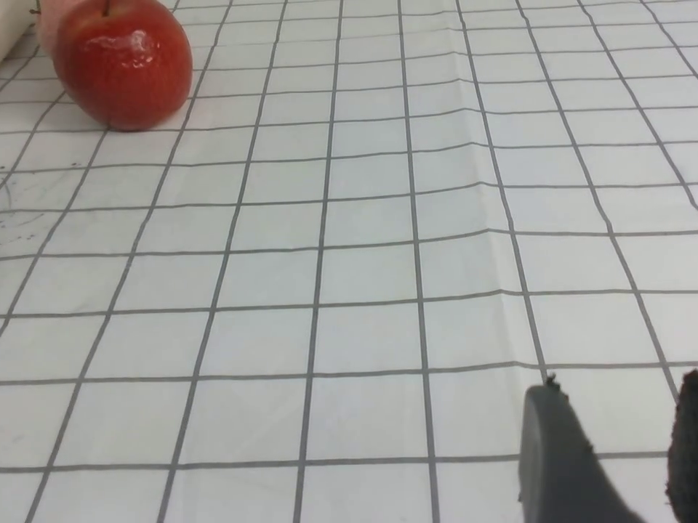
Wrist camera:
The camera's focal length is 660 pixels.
- more distant of point (189, 363) / point (392, 454): point (189, 363)
- more distant of point (62, 252) / point (424, 30): point (424, 30)
- more distant of point (548, 382) / point (329, 79): point (329, 79)
- point (14, 148) observed depth: 410 millimetres
- distance between point (329, 79) and point (189, 363): 234 millimetres
- dist point (548, 382) to point (62, 252): 240 millimetres
